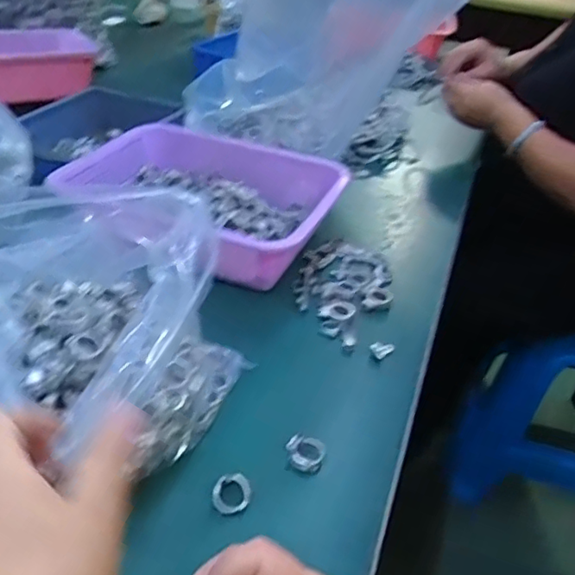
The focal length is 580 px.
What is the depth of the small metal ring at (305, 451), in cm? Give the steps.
Edge pixels: (304, 436), (304, 474)
Physical span ~ 3.0 cm
Span in the image = 474 - 436 = 38 px
Distance = focal length * physical span / span in the image = 580 * 3.0 / 38 = 45.8 cm
